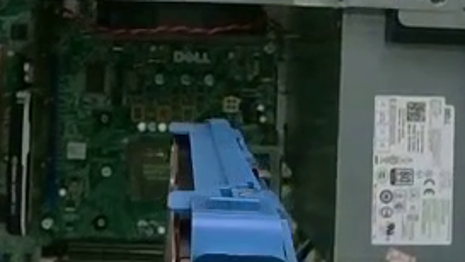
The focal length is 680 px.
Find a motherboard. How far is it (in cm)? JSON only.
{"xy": [65, 96], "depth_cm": 49.1}
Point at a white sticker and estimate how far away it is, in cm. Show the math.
Position in the image: (413, 126)
Edges: (411, 243), (415, 97)
Size in the image = √((415 - 411)² + (243 - 97)²) = 146 px
Real size ≈ 7.7 cm
Distance from the camera = focal length × real size / size in the image = 680 × 7.7 / 146 = 35.9 cm
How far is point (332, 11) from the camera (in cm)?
35.9
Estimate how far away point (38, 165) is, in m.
0.43
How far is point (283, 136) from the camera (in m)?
0.48
